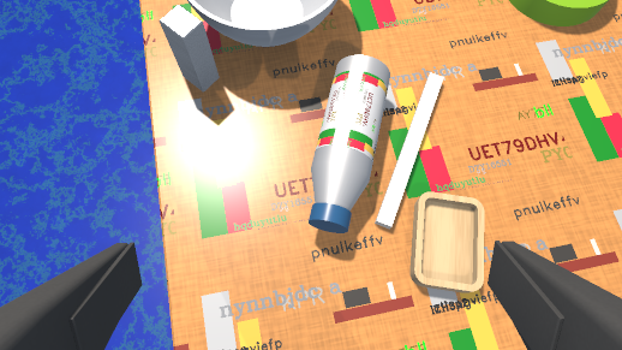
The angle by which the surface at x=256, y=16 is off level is 0°.
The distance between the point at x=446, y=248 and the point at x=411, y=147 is 3.4 inches.
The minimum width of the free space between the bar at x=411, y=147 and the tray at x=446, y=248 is 0.5 inches.
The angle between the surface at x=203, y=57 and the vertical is 0°.
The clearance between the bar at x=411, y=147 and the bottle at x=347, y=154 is 0.8 inches.
